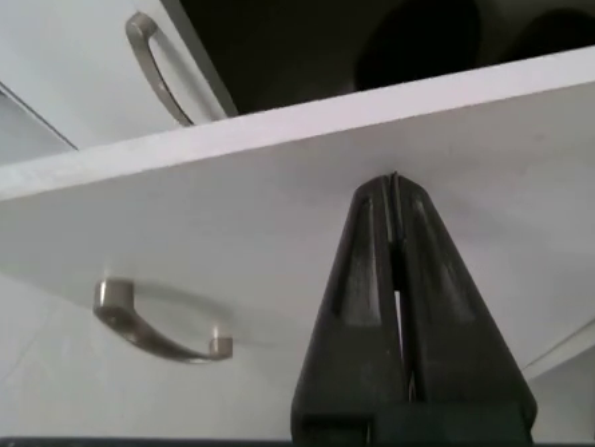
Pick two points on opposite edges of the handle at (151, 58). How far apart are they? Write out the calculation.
Real span: about 6.5 cm
Edges: (135, 13), (173, 116)
Span in the image = sqrt((173 - 135)^2 + (116 - 13)^2) = 110 px
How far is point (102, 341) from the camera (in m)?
1.01
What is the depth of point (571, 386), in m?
0.84
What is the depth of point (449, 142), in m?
0.12
